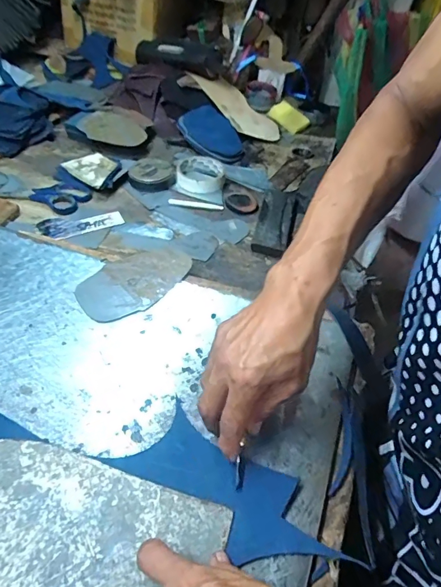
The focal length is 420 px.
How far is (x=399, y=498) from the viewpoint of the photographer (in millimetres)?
409

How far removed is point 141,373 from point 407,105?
0.36 metres

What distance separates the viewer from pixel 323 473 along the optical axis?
0.37 m

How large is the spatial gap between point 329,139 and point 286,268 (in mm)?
667

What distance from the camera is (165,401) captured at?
0.42 metres

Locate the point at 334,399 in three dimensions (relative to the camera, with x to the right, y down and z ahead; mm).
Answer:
(114, 105, 422)

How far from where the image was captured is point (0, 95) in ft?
2.61

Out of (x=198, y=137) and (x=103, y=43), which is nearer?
(x=198, y=137)

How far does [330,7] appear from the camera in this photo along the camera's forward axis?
934 millimetres

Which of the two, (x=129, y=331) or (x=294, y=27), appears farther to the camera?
(x=294, y=27)

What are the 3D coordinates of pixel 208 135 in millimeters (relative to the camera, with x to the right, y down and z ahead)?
(-23, -323, 863)

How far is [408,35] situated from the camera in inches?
37.05

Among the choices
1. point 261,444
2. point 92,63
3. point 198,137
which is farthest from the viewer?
point 92,63

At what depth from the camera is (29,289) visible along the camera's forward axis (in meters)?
0.52

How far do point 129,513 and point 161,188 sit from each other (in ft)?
1.71

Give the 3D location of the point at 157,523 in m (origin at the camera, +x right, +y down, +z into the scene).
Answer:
(-0.052, 0.189, 0.346)

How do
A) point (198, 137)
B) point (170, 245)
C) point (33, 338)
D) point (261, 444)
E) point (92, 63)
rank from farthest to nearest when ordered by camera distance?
point (92, 63) > point (198, 137) > point (170, 245) > point (33, 338) > point (261, 444)

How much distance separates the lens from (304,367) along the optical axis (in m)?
0.34

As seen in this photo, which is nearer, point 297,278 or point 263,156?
point 297,278

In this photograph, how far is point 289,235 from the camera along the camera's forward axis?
64.6 cm

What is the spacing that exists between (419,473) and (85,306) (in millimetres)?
385

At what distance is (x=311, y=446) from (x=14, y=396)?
29.4 centimetres

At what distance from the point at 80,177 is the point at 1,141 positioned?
189 mm
